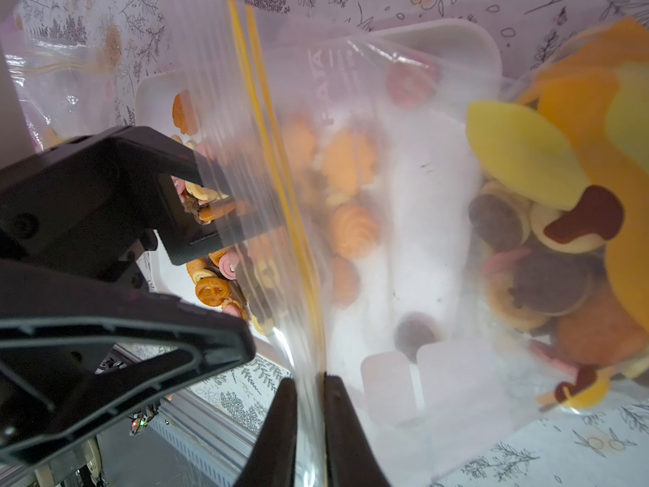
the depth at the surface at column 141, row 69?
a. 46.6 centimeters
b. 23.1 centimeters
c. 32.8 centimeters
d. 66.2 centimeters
c.
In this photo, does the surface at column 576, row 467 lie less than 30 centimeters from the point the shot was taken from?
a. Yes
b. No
a.
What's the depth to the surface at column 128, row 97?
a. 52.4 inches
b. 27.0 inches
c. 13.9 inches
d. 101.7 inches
c.
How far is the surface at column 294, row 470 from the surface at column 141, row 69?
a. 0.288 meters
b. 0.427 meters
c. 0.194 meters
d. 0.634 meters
b.
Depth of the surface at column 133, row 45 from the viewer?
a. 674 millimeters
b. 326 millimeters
b.
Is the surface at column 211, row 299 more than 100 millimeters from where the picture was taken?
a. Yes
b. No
a.
